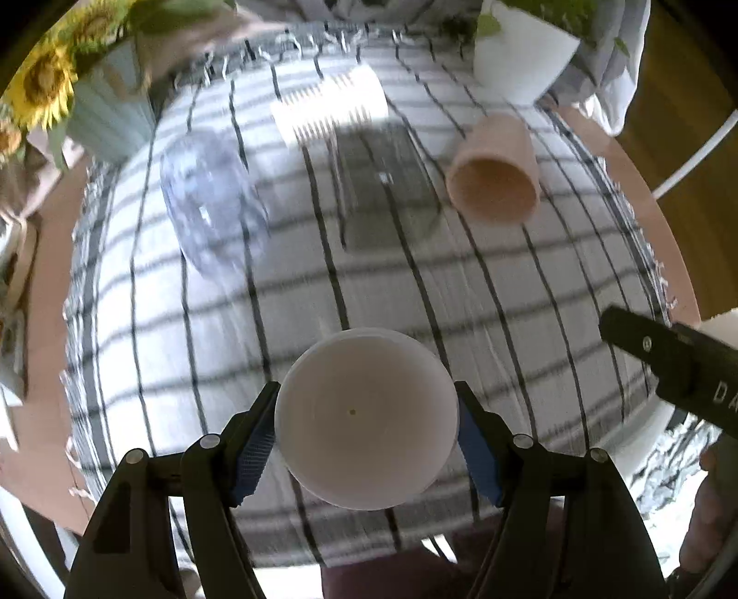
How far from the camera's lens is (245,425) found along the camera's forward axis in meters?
0.080

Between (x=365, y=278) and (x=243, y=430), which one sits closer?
(x=243, y=430)

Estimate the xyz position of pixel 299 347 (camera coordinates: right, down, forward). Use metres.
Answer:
(-0.045, 0.024, 0.189)

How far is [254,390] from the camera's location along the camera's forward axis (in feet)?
0.589

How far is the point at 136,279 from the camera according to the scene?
194 millimetres

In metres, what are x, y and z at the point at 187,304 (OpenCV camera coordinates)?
(-0.140, -0.007, 0.192)

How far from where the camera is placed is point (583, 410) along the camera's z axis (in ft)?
0.598

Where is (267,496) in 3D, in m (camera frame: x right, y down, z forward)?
(-0.069, 0.129, 0.160)

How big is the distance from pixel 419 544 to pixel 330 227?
0.254 metres

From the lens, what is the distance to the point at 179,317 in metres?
0.189

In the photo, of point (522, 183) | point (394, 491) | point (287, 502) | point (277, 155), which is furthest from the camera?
point (277, 155)

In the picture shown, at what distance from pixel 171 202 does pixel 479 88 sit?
0.409 m

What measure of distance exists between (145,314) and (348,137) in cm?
21.7

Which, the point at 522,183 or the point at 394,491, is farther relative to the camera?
the point at 522,183

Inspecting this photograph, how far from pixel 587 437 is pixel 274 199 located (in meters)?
0.346

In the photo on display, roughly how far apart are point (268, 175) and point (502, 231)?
21.5cm

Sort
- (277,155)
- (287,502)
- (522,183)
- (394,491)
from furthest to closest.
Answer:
(277,155) → (522,183) → (287,502) → (394,491)

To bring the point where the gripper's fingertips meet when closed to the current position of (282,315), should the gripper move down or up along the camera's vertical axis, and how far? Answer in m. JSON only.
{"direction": "up", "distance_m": 0.032}

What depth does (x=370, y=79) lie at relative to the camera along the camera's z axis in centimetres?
18.1

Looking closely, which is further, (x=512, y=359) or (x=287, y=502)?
(x=512, y=359)

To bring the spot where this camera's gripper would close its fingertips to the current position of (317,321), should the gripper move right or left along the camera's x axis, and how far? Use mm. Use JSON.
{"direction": "left", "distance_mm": 33}

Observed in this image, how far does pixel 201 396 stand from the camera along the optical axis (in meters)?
0.176

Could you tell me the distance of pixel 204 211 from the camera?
145 millimetres

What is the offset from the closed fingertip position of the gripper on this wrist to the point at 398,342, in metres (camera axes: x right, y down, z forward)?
(0.011, -0.025, -0.034)

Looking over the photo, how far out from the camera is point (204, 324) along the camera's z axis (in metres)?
0.189

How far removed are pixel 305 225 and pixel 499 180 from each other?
0.176m

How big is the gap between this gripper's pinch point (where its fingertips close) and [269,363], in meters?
0.086
